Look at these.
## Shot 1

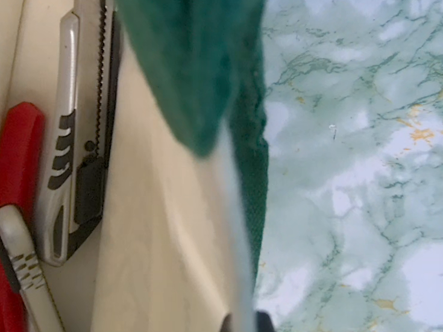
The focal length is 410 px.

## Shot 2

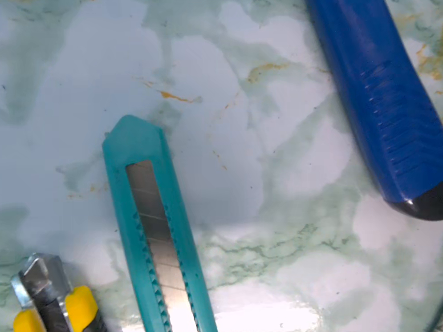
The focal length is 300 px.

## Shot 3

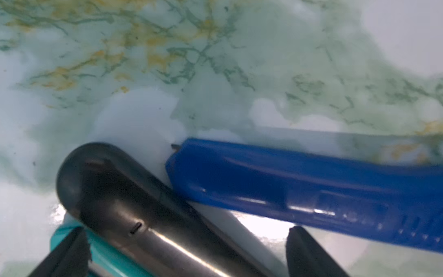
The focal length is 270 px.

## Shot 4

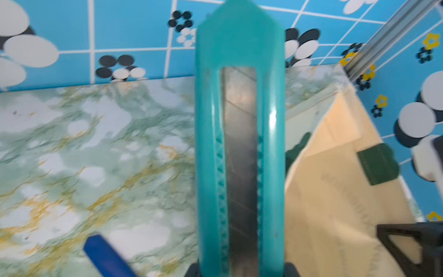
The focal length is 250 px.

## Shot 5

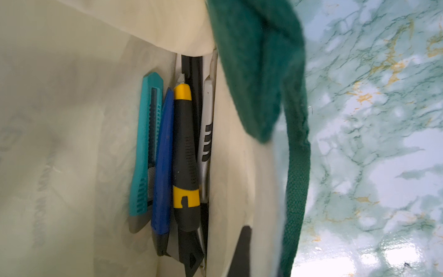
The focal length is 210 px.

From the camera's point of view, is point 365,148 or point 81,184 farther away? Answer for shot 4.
point 81,184

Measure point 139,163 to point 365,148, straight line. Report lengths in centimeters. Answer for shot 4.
31.4

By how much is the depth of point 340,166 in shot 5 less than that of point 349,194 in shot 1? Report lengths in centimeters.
3.9

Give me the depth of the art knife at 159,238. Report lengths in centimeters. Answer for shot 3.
10.3

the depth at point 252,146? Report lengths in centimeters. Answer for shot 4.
8.0

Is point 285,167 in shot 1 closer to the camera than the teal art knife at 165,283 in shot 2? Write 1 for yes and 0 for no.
0

